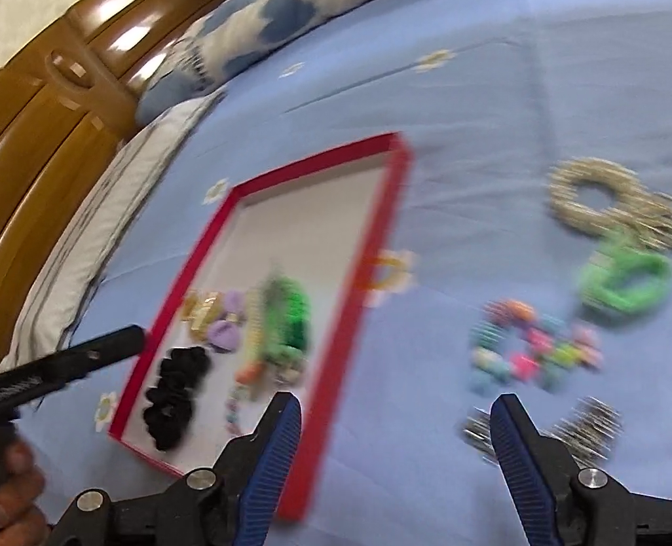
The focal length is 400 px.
Compare point (375, 499) with point (670, 36): which one is closer to the camera?
(A) point (670, 36) (B) point (375, 499)
=> B
Camera-wise, point (413, 323) or point (276, 156), which is closer?
(A) point (276, 156) (B) point (413, 323)
=> B
Quick one: depth of point (614, 517)?
(A) 9 mm (B) 29 mm (C) 52 mm (D) 16 mm
=> C
In this image, which is closer: point (317, 122) or point (267, 436)?
(A) point (317, 122) (B) point (267, 436)
=> B
